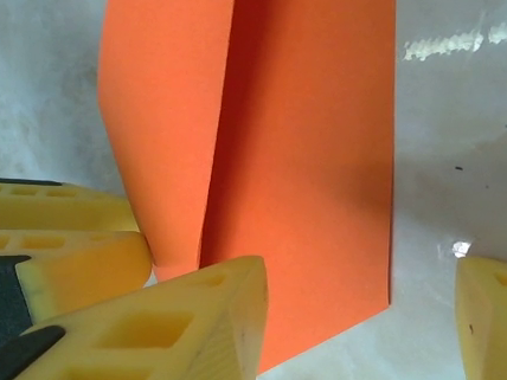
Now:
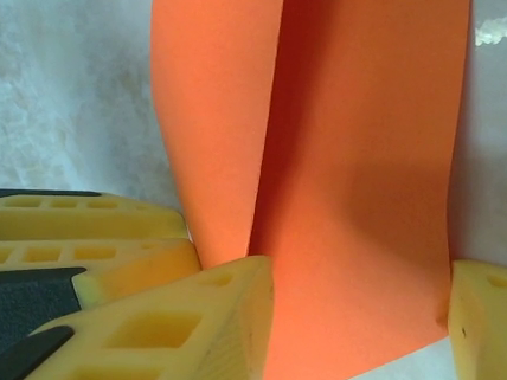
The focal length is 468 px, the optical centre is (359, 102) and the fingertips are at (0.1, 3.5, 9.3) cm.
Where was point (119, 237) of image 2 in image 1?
[71, 227]
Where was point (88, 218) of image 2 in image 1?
[44, 207]
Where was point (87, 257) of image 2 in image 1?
[34, 246]
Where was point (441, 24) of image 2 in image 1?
[369, 33]
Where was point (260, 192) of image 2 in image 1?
[212, 181]
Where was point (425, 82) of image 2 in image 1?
[357, 82]
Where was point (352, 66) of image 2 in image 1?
[296, 68]
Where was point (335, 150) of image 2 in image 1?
[281, 143]
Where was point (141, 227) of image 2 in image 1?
[96, 217]
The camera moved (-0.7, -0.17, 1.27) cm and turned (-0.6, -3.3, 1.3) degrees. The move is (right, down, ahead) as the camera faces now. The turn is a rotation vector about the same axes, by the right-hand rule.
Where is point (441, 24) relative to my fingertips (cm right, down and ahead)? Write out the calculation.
Same point in image 1: (369, 33)
Lens distortion: small
Without the rotation = (369, 33) rotated by (0.6, 3.3, -1.3) degrees = (394, 27)
Shift in x = 394 − 441 = -47 px
Pixels from centre = 394 − 359 = 35 px
Depth = (focal length × move right − pixels from centre × move ahead) ÷ shift = (468 × (-0.7) − 35 × 1.27) ÷ (-47) = (-327.6 − 44.45) ÷ (-47) = -372.05 ÷ (-47) = 7.9 cm
Right of the camera = (x − centre x) × depth ÷ focal length = (441 − 359) × 7.9 ÷ 468 = 1.4 cm
Down from the camera = (y − centre y) × depth ÷ focal length = (24 − 102) × 7.9 ÷ 468 = -1.3 cm
From the fingertips = (right, down, depth) − fingertips = (1.4, -1.3, 7.9) − (0.1, 3.5, 9.3) = (1.3, -4.8, -1.4) cm
Between the fingers? no
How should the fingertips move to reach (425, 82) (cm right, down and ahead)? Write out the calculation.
Same point in image 1: (357, 82)
Lens distortion: small
Without the rotation = (357, 82) rotated by (0.6, 3.3, -1.3) degrees = (383, 77)
Shift in x = 383 − 425 = -42 px
Pixels from centre = 383 − 359 = 24 px
Depth = (focal length × move right − pixels from centre × move ahead) ÷ shift = (468 × (-0.7) − 24 × 1.27) ÷ (-42) = (-327.6 − 30.48) ÷ (-42) = -358.08 ÷ (-42) = 8.5 cm
Right of the camera = (x − centre x) × depth ÷ focal length = (425 − 359) × 8.5 ÷ 468 = 1.2 cm
Down from the camera = (y − centre y) × depth ÷ focal length = (82 − 102) × 8.5 ÷ 468 = -0.4 cm
From the fingertips = (right, down, depth) − fingertips = (1.2, -0.4, 8.5) − (0.1, 3.5, 9.3) = (1.1, -3.9, -0.8) cm
Between the fingers? no
